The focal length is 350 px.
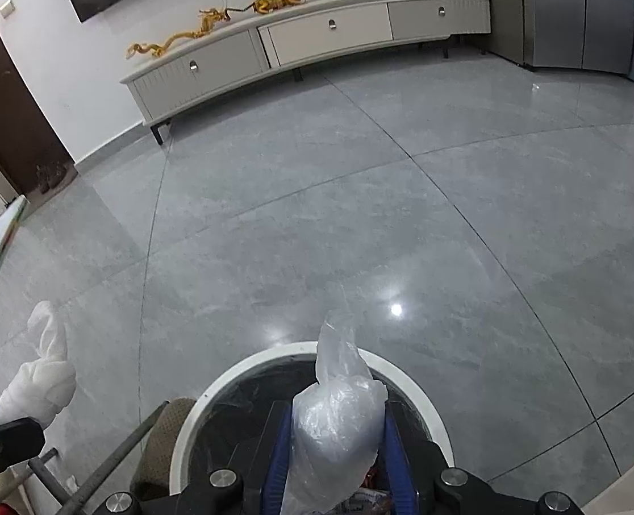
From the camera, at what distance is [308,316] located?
2.197 feet

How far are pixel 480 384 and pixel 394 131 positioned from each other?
0.857m

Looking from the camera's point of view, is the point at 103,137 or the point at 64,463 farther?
the point at 103,137

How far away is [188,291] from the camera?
0.800 m

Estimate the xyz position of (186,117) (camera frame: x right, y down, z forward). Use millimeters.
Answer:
(-709, -795, 1734)

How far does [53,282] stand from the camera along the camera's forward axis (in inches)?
41.76

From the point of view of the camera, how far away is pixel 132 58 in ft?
4.483

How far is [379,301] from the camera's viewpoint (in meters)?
0.655

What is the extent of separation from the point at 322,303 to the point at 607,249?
26.53 inches

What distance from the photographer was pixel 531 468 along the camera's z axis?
1.260 ft

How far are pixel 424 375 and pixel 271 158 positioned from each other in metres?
0.857

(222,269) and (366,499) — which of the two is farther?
(222,269)

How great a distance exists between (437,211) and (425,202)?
1.71 inches

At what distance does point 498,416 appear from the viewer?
0.455m

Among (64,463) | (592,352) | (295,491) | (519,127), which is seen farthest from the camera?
(519,127)

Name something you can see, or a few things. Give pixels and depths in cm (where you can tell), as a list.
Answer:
- clear plastic bag (336, 423)
- long TV cabinet (306, 41): 142.0 cm
- round white-rimmed bin (425, 405): 25.5 cm

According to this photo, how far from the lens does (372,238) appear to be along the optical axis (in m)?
0.772

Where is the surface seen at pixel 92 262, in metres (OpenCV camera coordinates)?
(-0.775, -0.019, 1.041)
